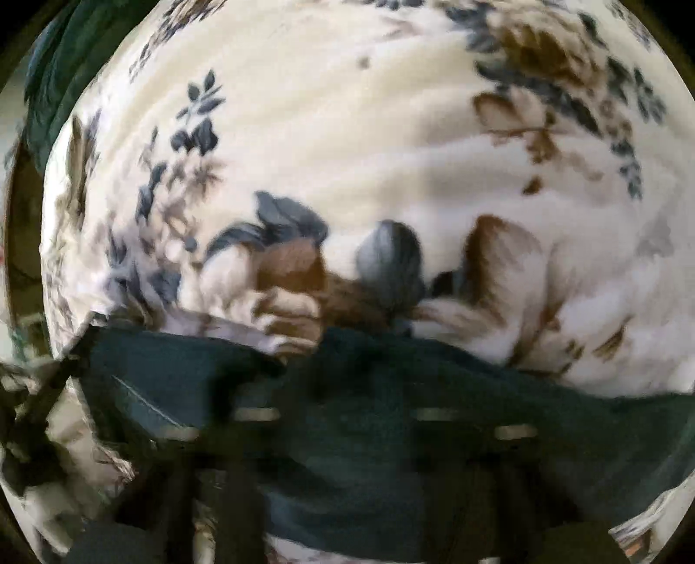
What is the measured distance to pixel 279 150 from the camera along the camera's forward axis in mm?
110

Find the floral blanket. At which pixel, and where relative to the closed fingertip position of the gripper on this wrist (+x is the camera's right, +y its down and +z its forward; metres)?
[348,130], offset (-0.001, -0.106, -0.028)

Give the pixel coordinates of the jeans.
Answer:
(391, 417)

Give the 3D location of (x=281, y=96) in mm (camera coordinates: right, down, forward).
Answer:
(-33, -96, 103)

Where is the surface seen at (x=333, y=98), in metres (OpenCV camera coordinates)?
(-0.007, -0.088, 0.098)

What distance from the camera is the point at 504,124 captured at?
86 mm

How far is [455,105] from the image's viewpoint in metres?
0.087

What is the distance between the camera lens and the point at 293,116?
104 mm

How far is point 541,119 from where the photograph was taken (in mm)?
81

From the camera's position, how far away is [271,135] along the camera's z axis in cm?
10.9

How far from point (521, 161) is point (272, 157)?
0.375 ft

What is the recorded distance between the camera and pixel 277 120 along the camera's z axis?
0.107 m

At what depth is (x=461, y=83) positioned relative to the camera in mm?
84
